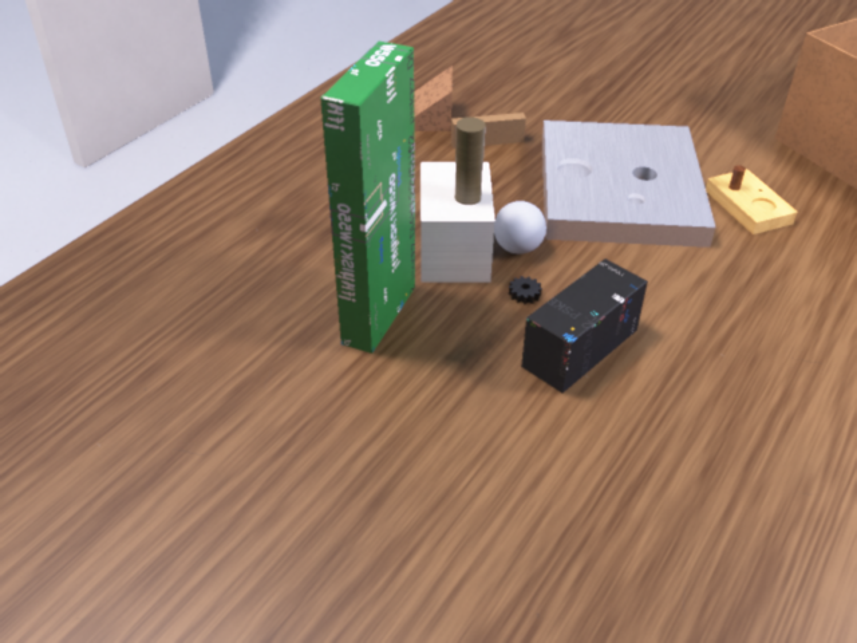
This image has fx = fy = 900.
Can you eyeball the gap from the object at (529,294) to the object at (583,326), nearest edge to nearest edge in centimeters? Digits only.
3.5
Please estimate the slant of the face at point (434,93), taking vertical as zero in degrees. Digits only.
52
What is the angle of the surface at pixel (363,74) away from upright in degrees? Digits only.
90
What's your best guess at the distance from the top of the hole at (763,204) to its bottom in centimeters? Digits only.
0.3
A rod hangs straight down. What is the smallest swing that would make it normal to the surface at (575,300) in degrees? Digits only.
0
